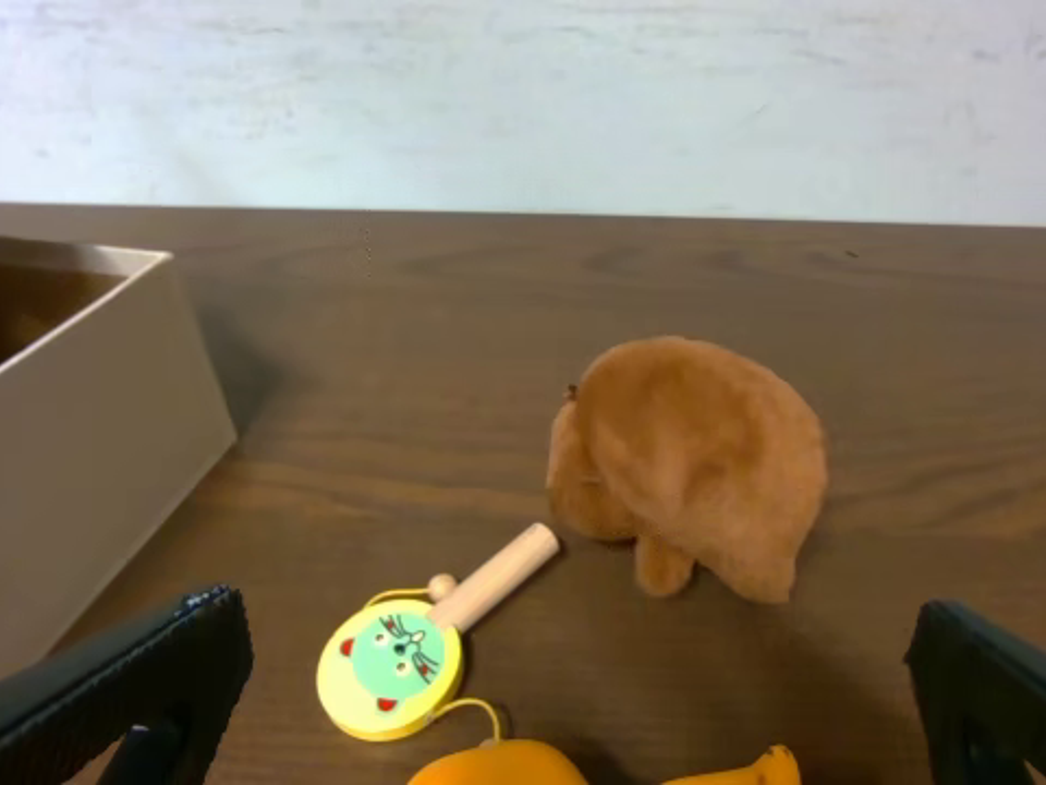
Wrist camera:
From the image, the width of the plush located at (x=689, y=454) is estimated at 4.2 inches.
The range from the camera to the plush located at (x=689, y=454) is 9.7 inches.
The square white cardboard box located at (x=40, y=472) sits 9.7 inches from the camera.
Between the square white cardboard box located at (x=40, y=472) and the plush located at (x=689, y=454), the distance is 9.0 inches.
